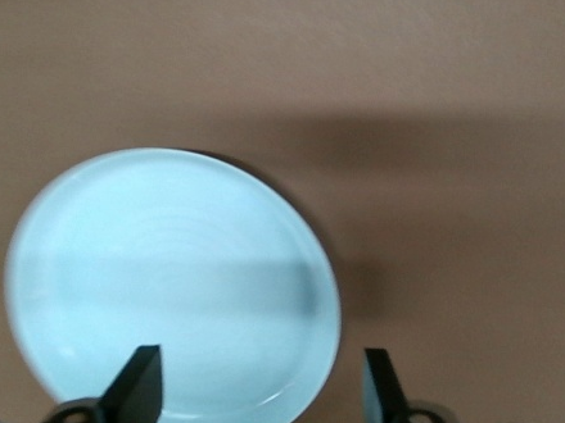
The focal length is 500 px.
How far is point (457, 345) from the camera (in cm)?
27.8
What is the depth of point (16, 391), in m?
0.318
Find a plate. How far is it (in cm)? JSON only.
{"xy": [150, 246], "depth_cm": 28.1}
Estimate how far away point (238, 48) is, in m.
0.252
